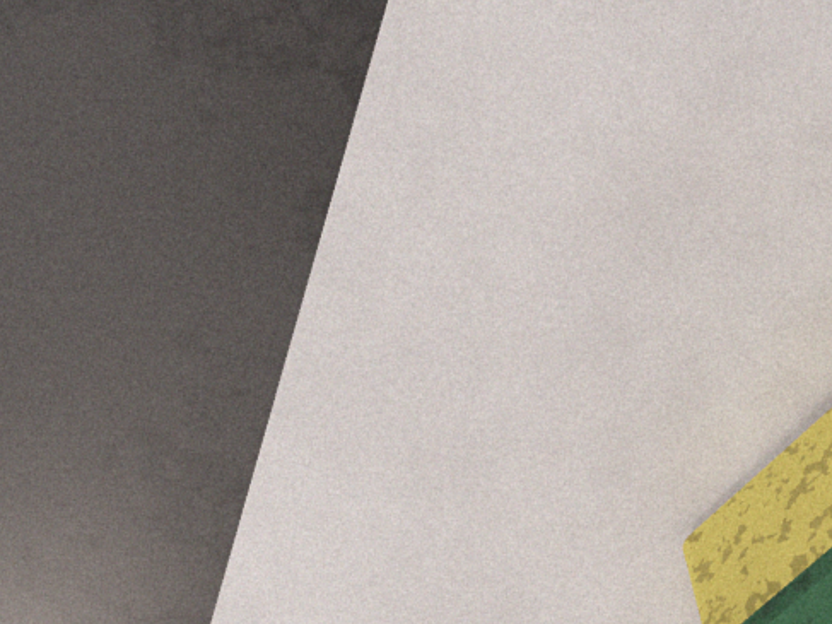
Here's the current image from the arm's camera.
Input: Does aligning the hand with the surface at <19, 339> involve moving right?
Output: no
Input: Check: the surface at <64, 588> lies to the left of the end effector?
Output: yes
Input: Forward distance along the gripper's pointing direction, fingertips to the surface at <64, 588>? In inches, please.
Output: 3.0
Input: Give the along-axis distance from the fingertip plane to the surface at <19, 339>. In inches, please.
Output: 2.9
